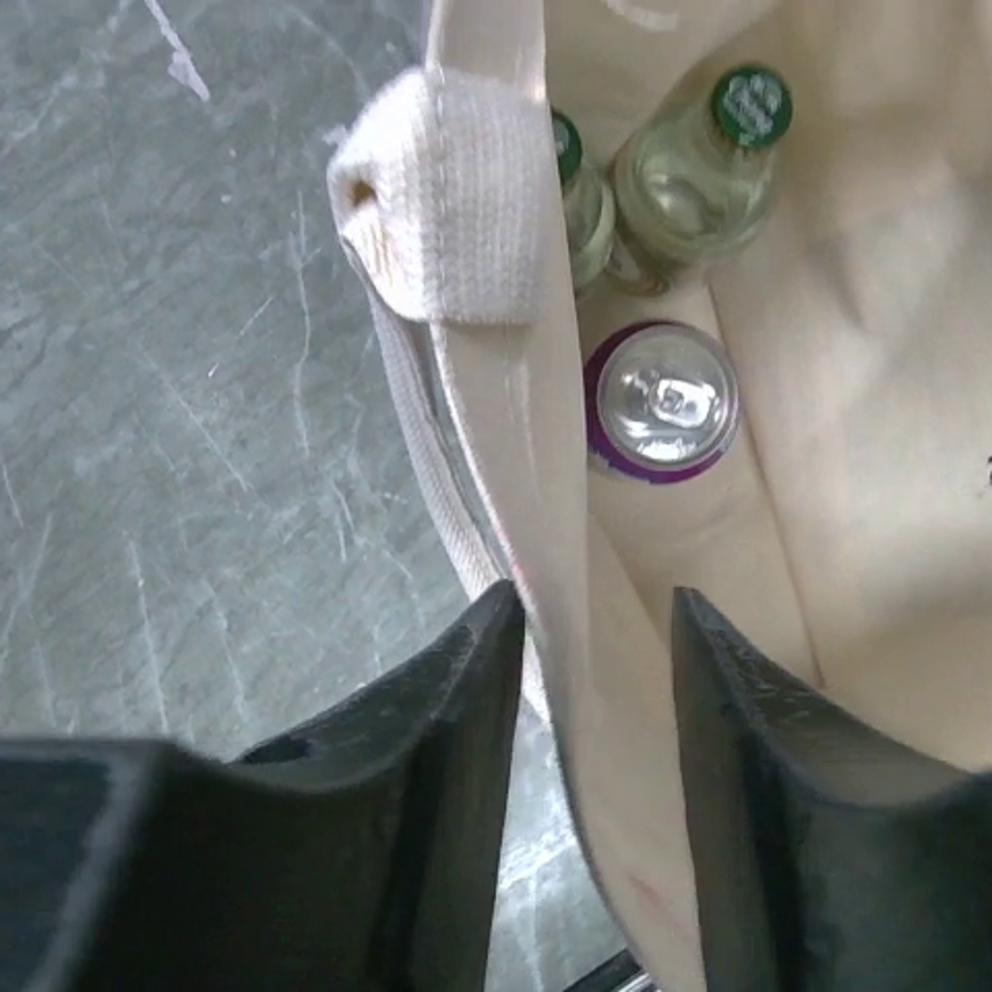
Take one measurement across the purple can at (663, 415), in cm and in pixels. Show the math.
Real size ≈ 6.1 cm
Endpoints: (663, 323), (663, 482)
Apparent size = 482 - 323 = 159 px
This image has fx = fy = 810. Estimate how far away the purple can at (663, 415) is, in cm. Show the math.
Depth = focal length * real size / apparent size = 810 * 6.1 / 159 = 31.1 cm
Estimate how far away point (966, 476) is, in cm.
31.7
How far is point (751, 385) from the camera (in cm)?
41.1
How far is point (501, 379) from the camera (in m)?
0.136
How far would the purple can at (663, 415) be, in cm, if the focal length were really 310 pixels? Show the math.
Depth = focal length * real size / apparent size = 310 * 6.1 / 159 = 11.9 cm
